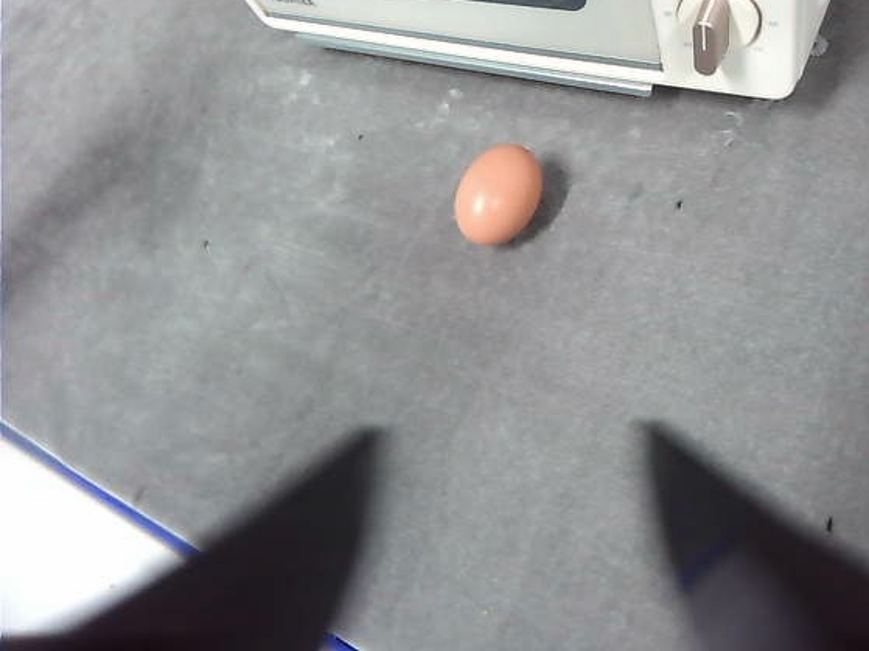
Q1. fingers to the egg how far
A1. 24.9 cm

